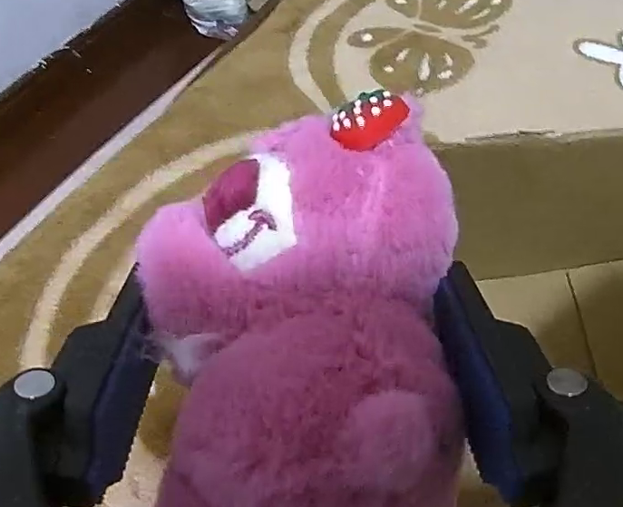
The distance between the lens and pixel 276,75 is 42.5 centimeters.
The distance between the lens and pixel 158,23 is 119.9 centimeters.
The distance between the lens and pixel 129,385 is 8.7 centimeters.
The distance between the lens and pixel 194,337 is 9.6 centimeters.
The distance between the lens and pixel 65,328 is 30.0 centimeters.
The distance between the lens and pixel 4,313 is 30.6 centimeters.
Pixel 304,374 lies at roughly 8.3 centimeters from the camera.
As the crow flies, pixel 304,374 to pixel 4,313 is 29.1 centimeters.
